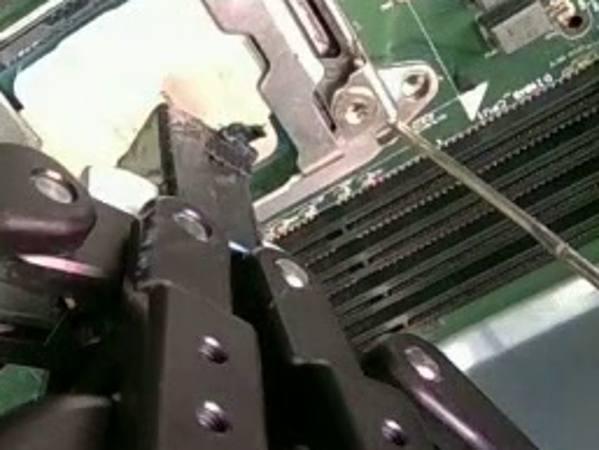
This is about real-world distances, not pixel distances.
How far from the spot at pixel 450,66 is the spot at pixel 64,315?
11.3 cm.
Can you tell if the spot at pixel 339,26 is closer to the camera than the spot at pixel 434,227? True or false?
True.
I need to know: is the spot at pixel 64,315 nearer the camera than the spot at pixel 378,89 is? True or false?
True.
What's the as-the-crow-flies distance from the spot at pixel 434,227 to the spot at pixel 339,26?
5.5 cm.
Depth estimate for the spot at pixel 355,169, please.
20.2 cm.
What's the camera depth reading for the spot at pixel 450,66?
19.5 cm.
